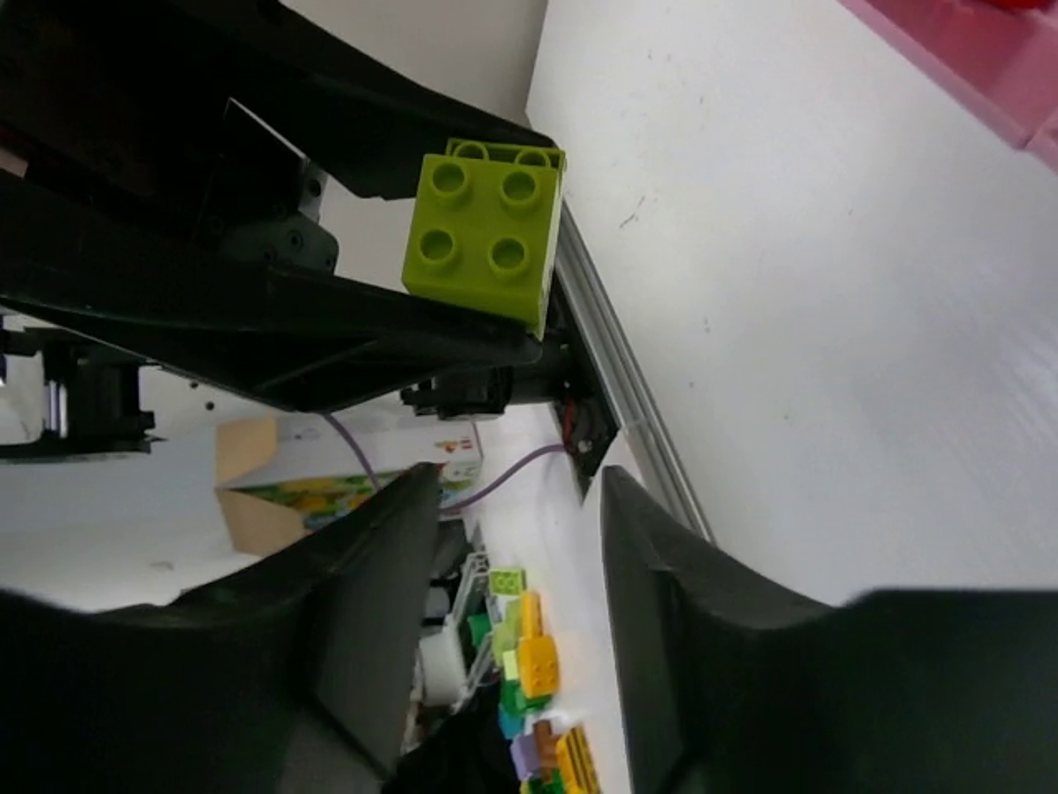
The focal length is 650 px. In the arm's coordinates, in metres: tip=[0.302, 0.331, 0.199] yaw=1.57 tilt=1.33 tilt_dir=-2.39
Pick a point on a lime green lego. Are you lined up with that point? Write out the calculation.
Lime green lego: pixel (483, 235)
Where the gripper would land if lowered vertically: (1052, 437)
Gap right in the picture ≈ -0.002 m
Gap up in the picture ≈ 0.054 m
Picture right, in the arm's axes = (cos(yaw), sin(yaw)) = (cos(1.57), sin(1.57)) = (0.001, 1.000)
Picture up, in the arm's axes = (-sin(yaw), cos(yaw)) = (-1.000, 0.001)
Move = gap right × picture right + gap up × picture up = -0.002 × (0.001, 1.000) + 0.054 × (-1.000, 0.001) = (-0.054, -0.002) m
Target = tip + move = (0.302, 0.331) + (-0.054, -0.002) = (0.248, 0.329) m
Distance to move = √((-0.054)² + (-0.002)²) = 0.054 m
Lined up (within 0.02 m)? 0.054 ≥ 0.02, so no
